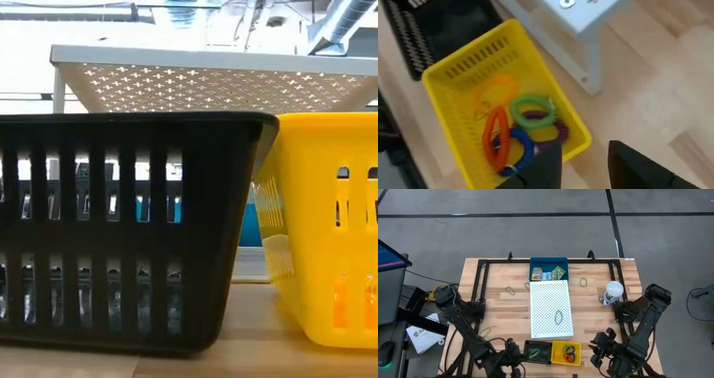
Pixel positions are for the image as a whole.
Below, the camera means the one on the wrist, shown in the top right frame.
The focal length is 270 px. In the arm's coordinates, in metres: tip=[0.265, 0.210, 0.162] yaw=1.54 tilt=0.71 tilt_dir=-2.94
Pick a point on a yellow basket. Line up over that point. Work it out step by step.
Yellow basket: at (454, 77)
Where the gripper would land: (603, 178)
Offset right in the image ≈ -0.156 m
Offset up in the image ≈ 0.105 m
Image right, in the arm's axes = (cos(yaw), sin(yaw)) = (cos(1.54), sin(1.54)) = (0.031, 1.000)
Image up, in the arm's axes = (-sin(yaw), cos(yaw)) = (-1.000, 0.031)
Move = offset right · image right + offset up · image up = -0.156 · (0.031, 1.000) + 0.105 · (-1.000, 0.031) = (-0.110, -0.153) m
New position = tip + move = (0.265, 0.210) + (-0.110, -0.153) = (0.155, 0.057) m
Distance to move = √((-0.110)² + (-0.153)²) = 0.188 m
Already lined up (within 0.02 m)? 0.188 ≥ 0.02, so no
